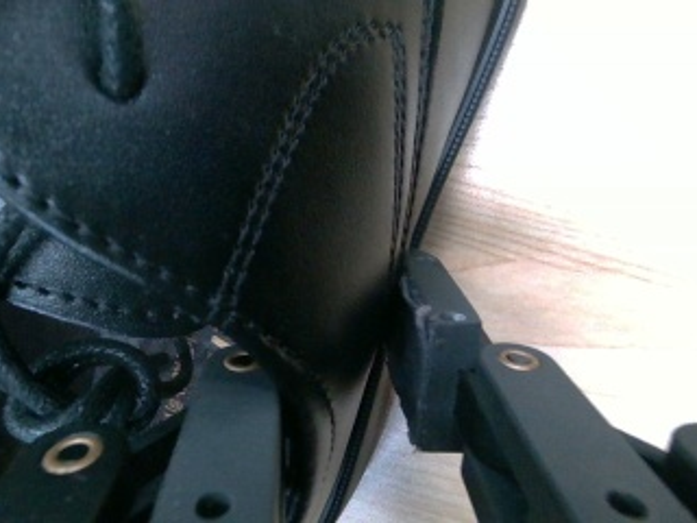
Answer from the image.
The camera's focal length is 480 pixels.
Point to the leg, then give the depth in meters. not in this picture
